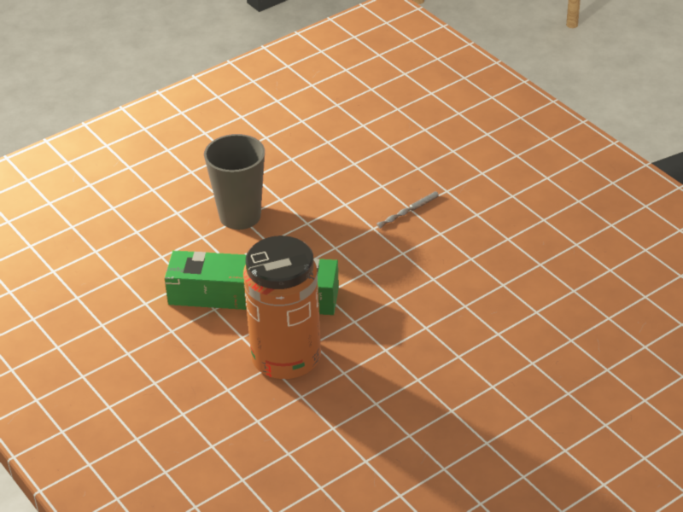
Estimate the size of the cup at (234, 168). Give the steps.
True size ≈ 11.2 cm
Edges: (234, 134), (234, 229)
Apparent size = 229 − 134 = 95 px
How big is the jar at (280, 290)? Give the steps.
True size ≈ 15.7 cm
Edges: (278, 235), (285, 378)
Apparent size = √((285 − 278)² + (378 − 235)²) = 143 px
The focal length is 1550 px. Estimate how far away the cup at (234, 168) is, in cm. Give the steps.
Distance = focal length × true size ÷ apparent size = 1550 × 11.2 ÷ 95 = 182.7 cm
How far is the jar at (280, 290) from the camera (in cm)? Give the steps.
Distance = focal length × true size ÷ apparent size = 1550 × 15.7 ÷ 143 = 170.2 cm
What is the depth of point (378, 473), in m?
1.56
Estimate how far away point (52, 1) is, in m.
3.83
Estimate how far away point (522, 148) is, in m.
1.95
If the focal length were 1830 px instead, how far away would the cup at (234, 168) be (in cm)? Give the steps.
Distance = focal length × true size ÷ apparent size = 1830 × 11.2 ÷ 95 = 215.7 cm
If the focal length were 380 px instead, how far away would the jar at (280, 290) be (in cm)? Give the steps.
Distance = focal length × true size ÷ apparent size = 380 × 15.7 ÷ 143 = 41.7 cm
